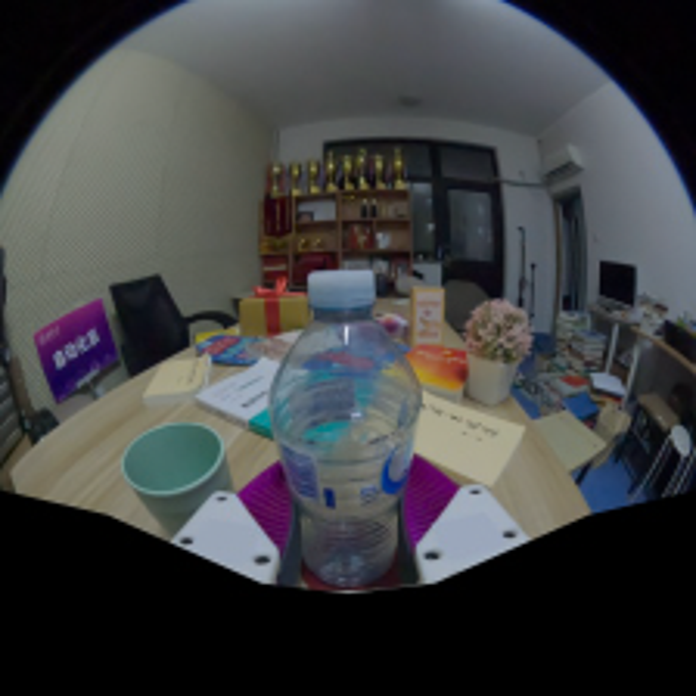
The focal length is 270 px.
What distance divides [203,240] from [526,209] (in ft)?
12.91

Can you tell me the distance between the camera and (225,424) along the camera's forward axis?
371 mm

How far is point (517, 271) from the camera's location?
306.7cm

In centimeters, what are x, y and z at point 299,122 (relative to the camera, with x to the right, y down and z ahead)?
(-70.5, -316.1, 277.8)

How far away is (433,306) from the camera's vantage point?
2.251 feet

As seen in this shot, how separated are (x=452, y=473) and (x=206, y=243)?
2634 millimetres

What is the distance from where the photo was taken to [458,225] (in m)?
3.03

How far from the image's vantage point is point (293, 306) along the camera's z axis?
2.574 ft

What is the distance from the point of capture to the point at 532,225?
280.7cm

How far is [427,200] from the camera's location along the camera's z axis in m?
2.99

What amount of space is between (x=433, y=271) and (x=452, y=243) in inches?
18.04

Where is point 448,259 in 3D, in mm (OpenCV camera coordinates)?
(1268, -1113, 3189)

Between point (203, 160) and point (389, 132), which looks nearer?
point (203, 160)

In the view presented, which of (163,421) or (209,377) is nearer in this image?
(163,421)

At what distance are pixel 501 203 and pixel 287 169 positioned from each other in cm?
284.3

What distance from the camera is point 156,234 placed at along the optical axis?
153.1 cm

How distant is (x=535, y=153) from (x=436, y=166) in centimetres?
173.3

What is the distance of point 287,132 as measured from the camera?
2876mm

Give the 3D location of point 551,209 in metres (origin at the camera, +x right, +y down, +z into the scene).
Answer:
(2.891, -1.959, 2.647)

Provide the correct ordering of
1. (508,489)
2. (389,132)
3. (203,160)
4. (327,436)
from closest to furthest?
(327,436), (508,489), (203,160), (389,132)

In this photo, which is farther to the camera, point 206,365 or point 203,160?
point 203,160

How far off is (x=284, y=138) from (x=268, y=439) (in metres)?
4.11

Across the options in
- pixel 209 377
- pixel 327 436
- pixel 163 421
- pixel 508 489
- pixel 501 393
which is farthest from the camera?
pixel 209 377
